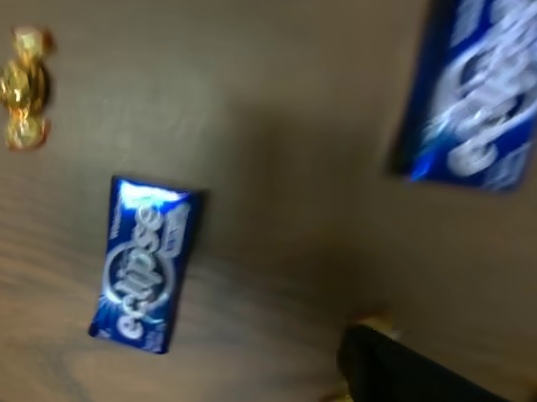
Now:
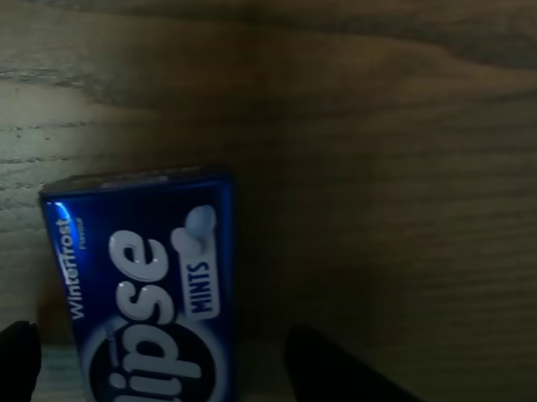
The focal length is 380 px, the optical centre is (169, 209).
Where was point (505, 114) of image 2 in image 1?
out of view
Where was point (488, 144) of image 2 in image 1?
out of view
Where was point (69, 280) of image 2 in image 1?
moved
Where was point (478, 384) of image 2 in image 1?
out of view
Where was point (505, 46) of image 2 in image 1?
out of view
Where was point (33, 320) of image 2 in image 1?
on the gripper
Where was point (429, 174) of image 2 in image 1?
out of view
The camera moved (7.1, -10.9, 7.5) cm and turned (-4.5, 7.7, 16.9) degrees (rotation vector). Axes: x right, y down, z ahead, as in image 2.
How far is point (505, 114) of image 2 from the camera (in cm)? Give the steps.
Same point in image 1: out of view, so can't triangulate
Depth by eye: about 9.4 cm
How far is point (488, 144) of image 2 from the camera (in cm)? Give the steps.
Same point in image 1: out of view, so can't triangulate
Depth by eye: about 9.6 cm
